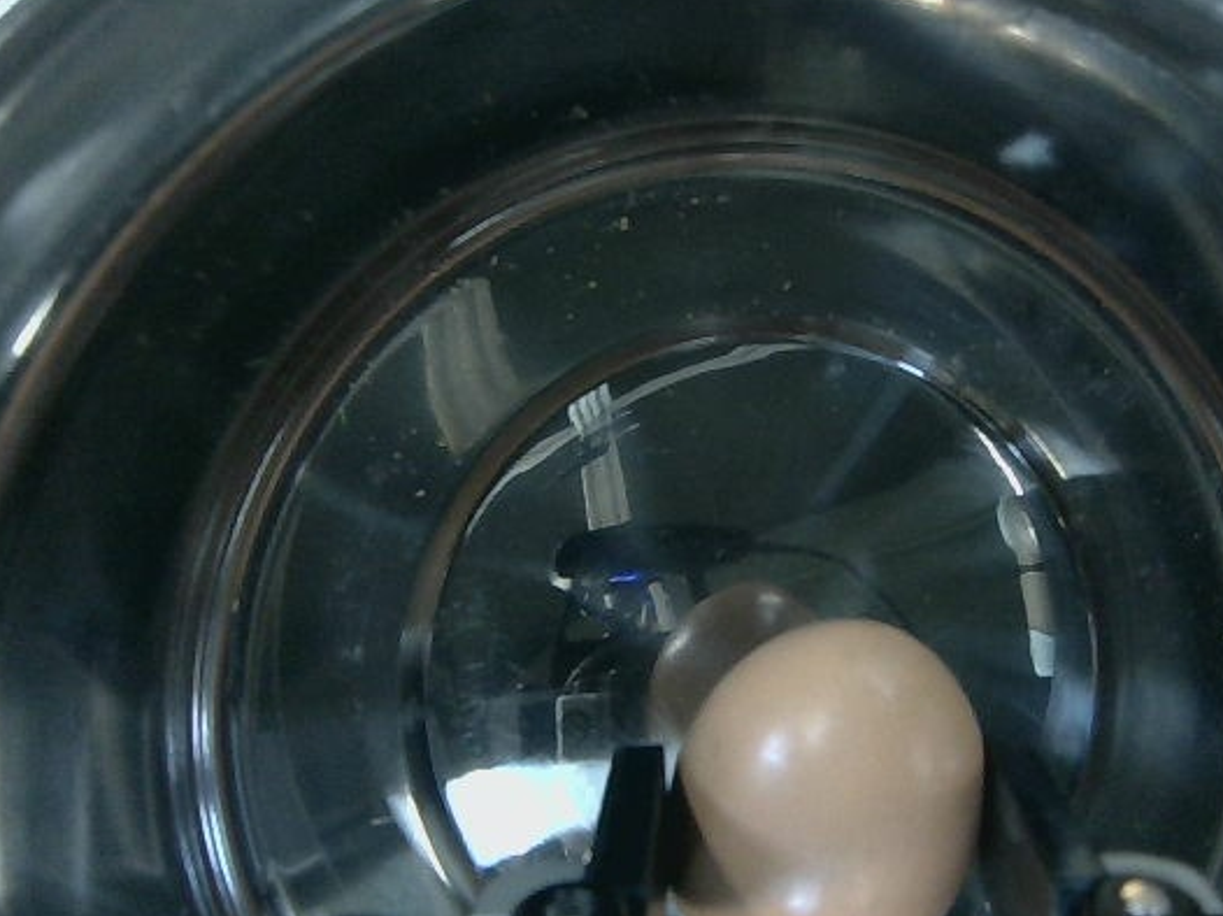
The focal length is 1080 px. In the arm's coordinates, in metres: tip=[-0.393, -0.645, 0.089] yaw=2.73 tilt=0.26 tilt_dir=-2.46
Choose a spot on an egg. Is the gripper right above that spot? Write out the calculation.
Egg: at (826, 791)
Going straight down, the gripper lands at: (821, 808)
Error right in the image ≈ -0.003 m
Error up in the image ≈ 0.006 m
Image right, in the arm's axes = (cos(yaw), sin(yaw)) = (cos(2.73), sin(2.73)) = (-0.916, 0.400)
Image up, in the arm's axes = (-sin(yaw), cos(yaw)) = (-0.400, -0.916)
Move = error right × image right + error up × image up = -0.003 × (-0.916, 0.400) + 0.006 × (-0.400, -0.916) = (0.000, -0.007) m
Goal = tip + move = (-0.393, -0.645) + (0.000, -0.007) = (-0.393, -0.652) m
Distance to move = √(0.000² + (-0.007)²) = 0.007 m
Lined up (within 0.02 m)? 0.007 < 0.02, so yes
